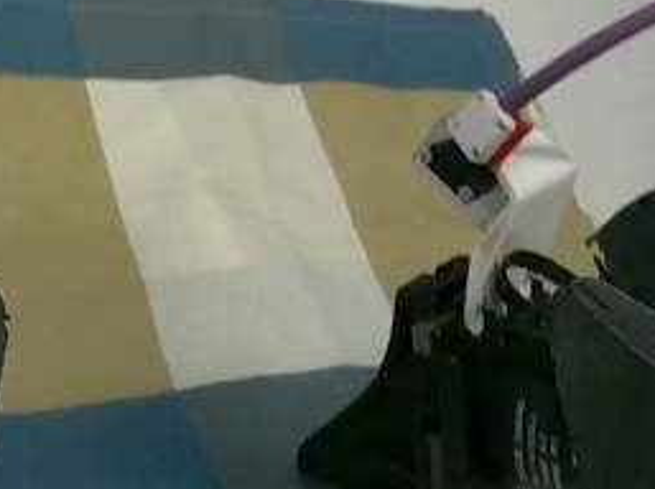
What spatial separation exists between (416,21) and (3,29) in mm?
296

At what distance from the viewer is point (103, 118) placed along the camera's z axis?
53.9 cm

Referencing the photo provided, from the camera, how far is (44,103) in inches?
20.77

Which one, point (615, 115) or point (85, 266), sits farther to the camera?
point (615, 115)

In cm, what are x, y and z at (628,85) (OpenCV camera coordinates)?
(23.7, -12.6, 78.1)

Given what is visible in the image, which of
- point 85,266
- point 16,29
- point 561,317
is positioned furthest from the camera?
point 16,29

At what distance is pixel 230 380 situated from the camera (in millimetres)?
477

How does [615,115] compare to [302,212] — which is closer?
[302,212]

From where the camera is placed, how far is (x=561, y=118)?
715 mm

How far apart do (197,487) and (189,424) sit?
30 millimetres

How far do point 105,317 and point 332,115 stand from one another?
0.21 metres

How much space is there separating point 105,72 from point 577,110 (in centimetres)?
35.4

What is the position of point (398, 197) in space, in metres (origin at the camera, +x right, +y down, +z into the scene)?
(0.043, -0.029, 0.600)

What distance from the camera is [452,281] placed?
0.36 metres

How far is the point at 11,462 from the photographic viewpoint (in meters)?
0.41

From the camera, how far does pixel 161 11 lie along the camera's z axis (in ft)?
1.99

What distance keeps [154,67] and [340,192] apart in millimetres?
131

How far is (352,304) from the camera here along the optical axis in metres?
0.54

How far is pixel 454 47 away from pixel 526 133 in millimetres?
381

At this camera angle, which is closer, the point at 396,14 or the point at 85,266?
the point at 85,266

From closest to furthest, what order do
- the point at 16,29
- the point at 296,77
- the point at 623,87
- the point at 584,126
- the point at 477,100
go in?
the point at 477,100, the point at 16,29, the point at 296,77, the point at 584,126, the point at 623,87

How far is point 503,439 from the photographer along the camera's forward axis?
35.1 cm

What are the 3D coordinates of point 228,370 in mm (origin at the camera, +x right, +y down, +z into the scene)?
(-48, 60, 481)
